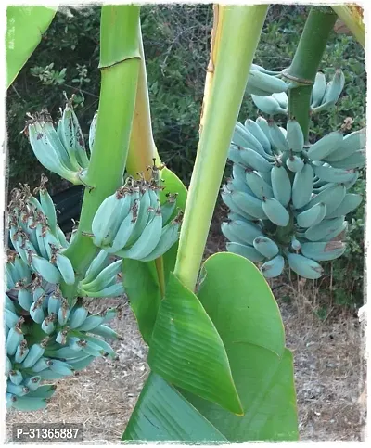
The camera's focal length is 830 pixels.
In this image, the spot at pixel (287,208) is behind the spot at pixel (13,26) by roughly fifty-two centimetres.
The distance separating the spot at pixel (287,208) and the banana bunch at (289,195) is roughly six centimetres.
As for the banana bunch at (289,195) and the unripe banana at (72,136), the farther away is the banana bunch.
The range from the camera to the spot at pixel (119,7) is one hundred forty-seven centimetres.
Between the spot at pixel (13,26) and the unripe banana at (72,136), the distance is twenty-four centimetres.
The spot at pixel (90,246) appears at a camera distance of one hundred fifty-eight centimetres.
